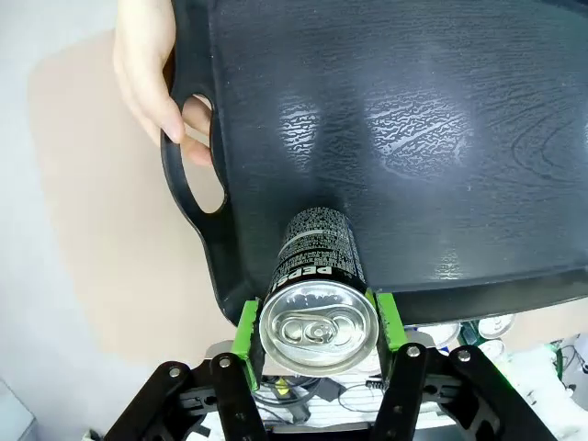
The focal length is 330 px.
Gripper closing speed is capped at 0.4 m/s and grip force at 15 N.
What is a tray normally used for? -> Carrying food and drinks
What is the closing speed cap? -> 0.4 m/s
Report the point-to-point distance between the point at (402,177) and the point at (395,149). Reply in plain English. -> The Euclidean distance from the point at (402,177) to the point at (395,149) measures 0.023 m.
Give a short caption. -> Gripper holding a soda can at a black tray
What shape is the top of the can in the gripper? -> The top of the can is round.
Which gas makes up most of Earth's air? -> Nitrogen
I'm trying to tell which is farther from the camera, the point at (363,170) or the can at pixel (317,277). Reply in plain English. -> For the point at (363,170) versus the can at pixel (317,277), the deeper object is the point at (363,170).
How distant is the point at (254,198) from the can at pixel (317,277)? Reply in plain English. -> The real-world distance between the can at pixel (317,277) and the point at (254,198) is approximately 0.148 m.
